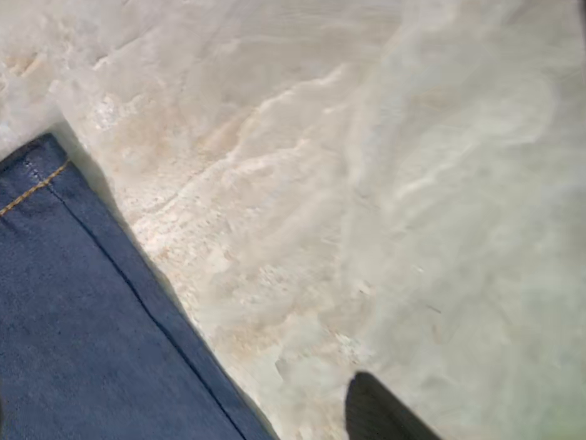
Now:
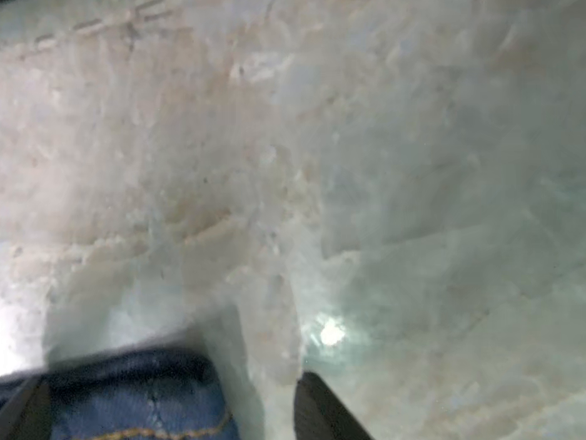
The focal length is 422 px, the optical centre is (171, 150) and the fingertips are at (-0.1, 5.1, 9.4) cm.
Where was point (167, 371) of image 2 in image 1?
[37, 151]
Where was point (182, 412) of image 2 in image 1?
[43, 161]
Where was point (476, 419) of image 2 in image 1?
[215, 138]
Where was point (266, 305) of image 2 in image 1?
[76, 100]
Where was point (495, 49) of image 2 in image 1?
out of view
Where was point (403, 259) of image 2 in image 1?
[130, 55]
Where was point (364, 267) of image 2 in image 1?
[114, 64]
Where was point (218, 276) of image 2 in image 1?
[45, 90]
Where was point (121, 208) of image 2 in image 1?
out of view
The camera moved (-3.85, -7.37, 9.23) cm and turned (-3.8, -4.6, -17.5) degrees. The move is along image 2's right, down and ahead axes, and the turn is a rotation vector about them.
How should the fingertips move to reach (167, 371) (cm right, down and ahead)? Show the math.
In image 1: (37, 151)
Lens distortion: small
Without the rotation = (37, 151) rotated by (3.8, 4.6, 17.5) degrees = (82, 89)
Parallax in y = 89 - 371 = -282 px
Pixels from centre = 89 - 150 = -61 px
Depth = (focal length × move down - pixels from centre × move ahead) / parallax = (422 × (-7.37) - (-61) × 9.23) / (-282) = (-3110.14 - (-563.03)) / (-282) = -2547.11 / (-282) = 9.0 cm
Right of the camera ≈ -0.1 cm
Down from the camera ≈ 4.4 cm
Offset = (right, down, depth) - fingertips = (-0.1, 4.4, 9.0) - (-0.1, 5.1, 9.4) = (0.0, -0.7, -0.4) cm
Between the fingers? yes
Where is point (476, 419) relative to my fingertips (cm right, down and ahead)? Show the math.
In image 1: (215, 138)
Lens distortion: small
Without the rotation = (215, 138) rotated by (3.8, 4.6, 17.5) degrees = (255, 129)
Parallax in y = 129 - 419 = -290 px
Pixels from centre = 129 - 150 = -21 px
Depth = (focal length × move down - pixels from centre × move ahead) / parallax = (422 × (-7.37) - (-21) × 9.23) / (-290) = (-3110.14 - (-193.83)) / (-290) = -2916.31 / (-290) = 10.1 cm
Right of the camera ≈ 7.3 cm
Down from the camera ≈ 6.0 cm
Offset = (right, down, depth) - fingertips = (7.3, 6.0, 10.1) - (-0.1, 5.1, 9.4) = (7.4, 0.9, 0.7) cm
Between the fingers? no
